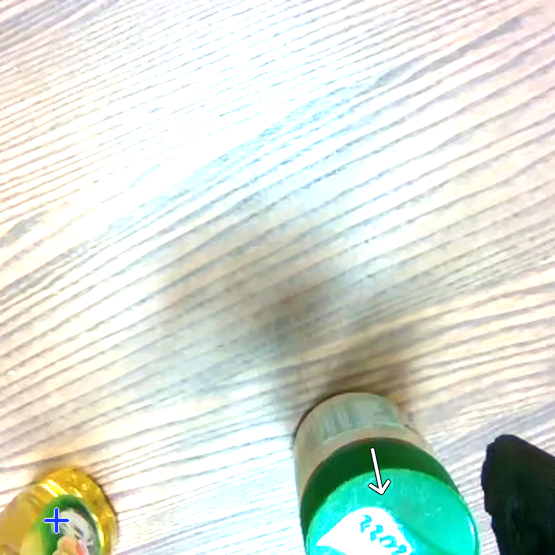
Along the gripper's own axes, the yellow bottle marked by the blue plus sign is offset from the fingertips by 9.0 cm to the left, 13.3 cm down and 9.4 cm forward.
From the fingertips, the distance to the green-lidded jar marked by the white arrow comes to 10.8 cm.
